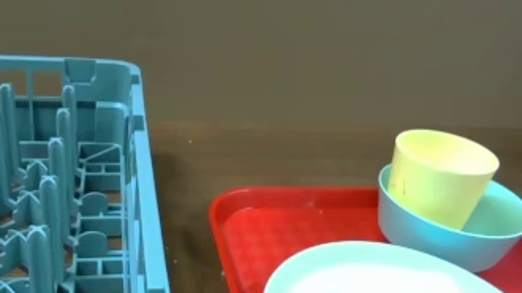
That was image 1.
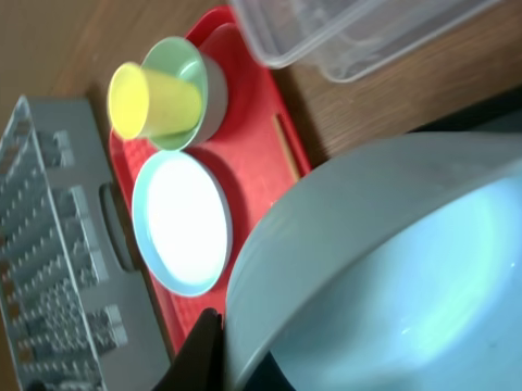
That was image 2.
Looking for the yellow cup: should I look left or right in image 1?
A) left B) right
B)

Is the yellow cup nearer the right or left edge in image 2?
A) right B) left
B)

